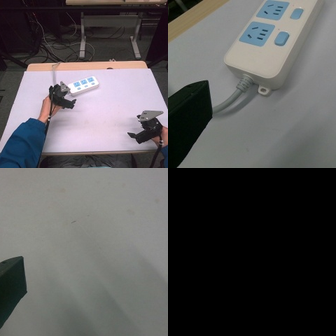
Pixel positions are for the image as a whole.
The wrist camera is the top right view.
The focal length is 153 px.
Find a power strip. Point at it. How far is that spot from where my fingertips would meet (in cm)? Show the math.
Where the fingertips would meet: at (287, 86), depth: about 11.2 cm
Power strip: at (272, 45), depth: about 16.7 cm
Forward = object depth - fingertip depth = 16.7 - 11.2 = 5.5 cm
Right of the fingertips: about -1.1 cm
Down from the fingertips: about -4.5 cm
Total distance = sqrt(forward^2 + right^2 + down^2) = sqrt(5.5^2 + (-1.1)^2 + (-4.5)^2) = 7.2 cm
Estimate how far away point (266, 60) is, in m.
0.16
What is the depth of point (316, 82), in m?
0.17
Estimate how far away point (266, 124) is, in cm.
15.6
